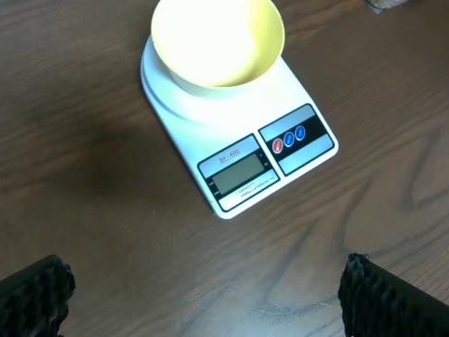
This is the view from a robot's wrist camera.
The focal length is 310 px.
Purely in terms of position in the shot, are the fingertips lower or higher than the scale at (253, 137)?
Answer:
Lower.
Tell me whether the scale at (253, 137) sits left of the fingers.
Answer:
No.
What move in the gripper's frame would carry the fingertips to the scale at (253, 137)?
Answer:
Right: 4.5 centimeters, down: 3.5 centimeters, forward: 22.2 centimeters.
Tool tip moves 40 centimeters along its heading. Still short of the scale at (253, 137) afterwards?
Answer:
No.
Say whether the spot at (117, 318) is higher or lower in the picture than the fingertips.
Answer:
Lower.
